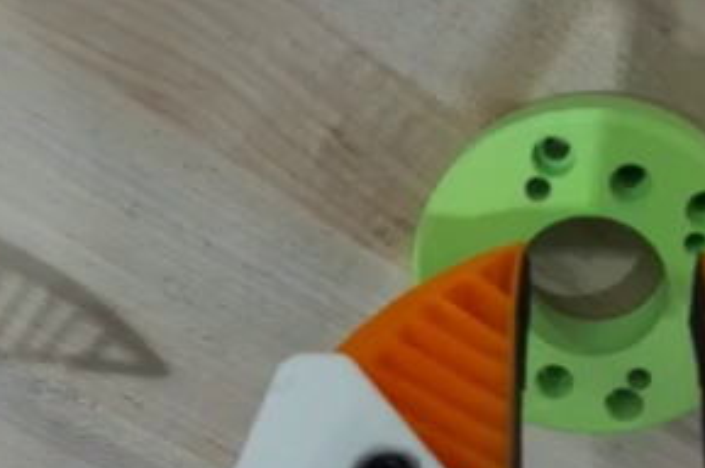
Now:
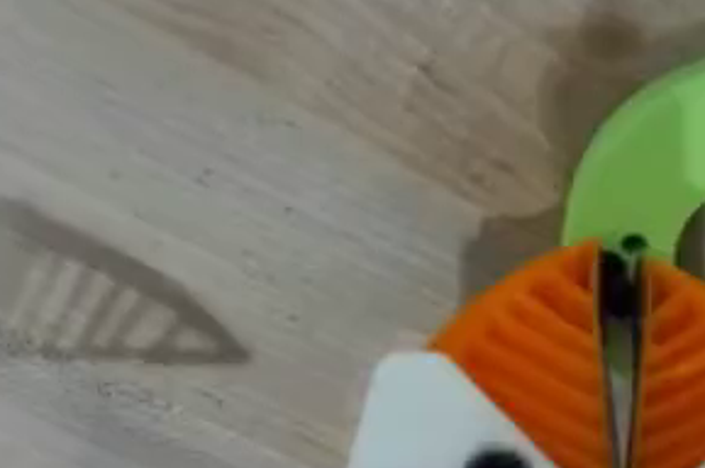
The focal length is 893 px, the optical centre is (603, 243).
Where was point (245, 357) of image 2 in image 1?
[163, 369]
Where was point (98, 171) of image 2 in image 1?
[38, 196]
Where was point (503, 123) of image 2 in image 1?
[405, 185]
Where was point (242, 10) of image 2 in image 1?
[173, 68]
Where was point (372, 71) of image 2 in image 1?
[288, 131]
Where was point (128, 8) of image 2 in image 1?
[70, 57]
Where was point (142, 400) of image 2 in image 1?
[70, 398]
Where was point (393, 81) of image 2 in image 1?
[307, 141]
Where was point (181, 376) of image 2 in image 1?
[106, 380]
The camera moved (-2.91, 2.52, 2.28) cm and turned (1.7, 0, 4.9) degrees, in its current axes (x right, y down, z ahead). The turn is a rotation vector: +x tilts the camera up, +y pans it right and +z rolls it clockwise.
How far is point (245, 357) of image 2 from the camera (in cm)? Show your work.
Same point in image 1: (163, 369)
Lens distortion: small
Without the rotation = (163, 369) rotated by (-1.7, 0, -4.9) degrees = (174, 434)
Disparity in y = 434 - 357 = 77 px
Pixels from centre = 434 - 243 = 191 px
Depth = (focal length * move down - pixels from centre * move ahead) / disparity = (893 * 2.52 - 191 * 2.28) / 77 = (2250.36 - 435.48) / 77 = 1814.88 / 77 = 23.6 cm
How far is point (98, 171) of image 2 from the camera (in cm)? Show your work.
Same point in image 1: (38, 196)
Lens distortion: small
Without the rotation = (38, 196) rotated by (-1.7, 0, -4.9) degrees = (37, 271)
Disparity in y = 271 - 171 = 100 px
Pixels from centre = 271 - 243 = 28 px
Depth = (focal length * move down - pixels from centre * move ahead) / disparity = (893 * 2.52 - 28 * 2.28) / 100 = (2250.36 - 63.84) / 100 = 2186.52 / 100 = 21.9 cm
